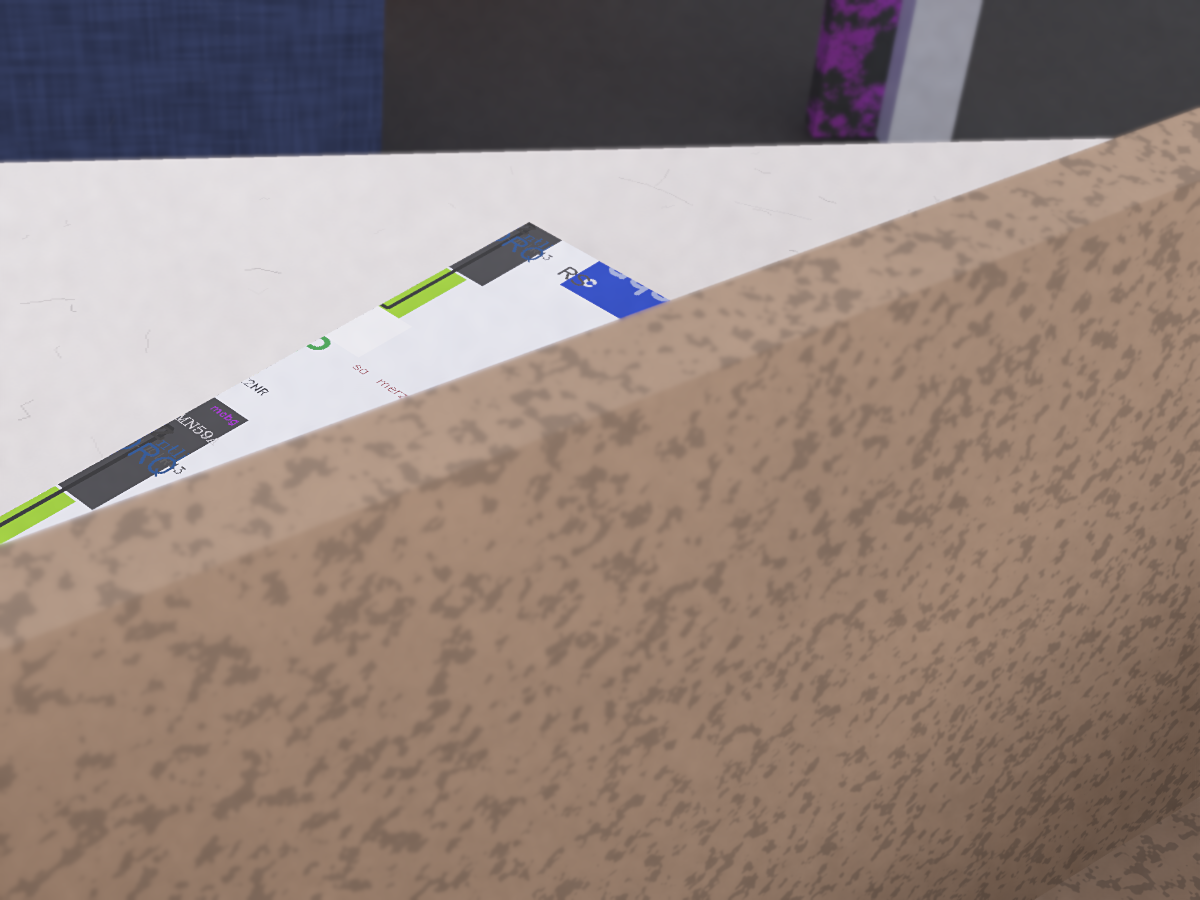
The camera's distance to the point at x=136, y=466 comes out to 446 mm.
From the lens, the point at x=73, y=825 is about 206 mm away.
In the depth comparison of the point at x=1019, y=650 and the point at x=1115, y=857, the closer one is the point at x=1019, y=650.
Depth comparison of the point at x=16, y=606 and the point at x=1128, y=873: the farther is the point at x=1128, y=873.
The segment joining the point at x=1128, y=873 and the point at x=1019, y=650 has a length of 97 mm.
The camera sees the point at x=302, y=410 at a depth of 466 mm.
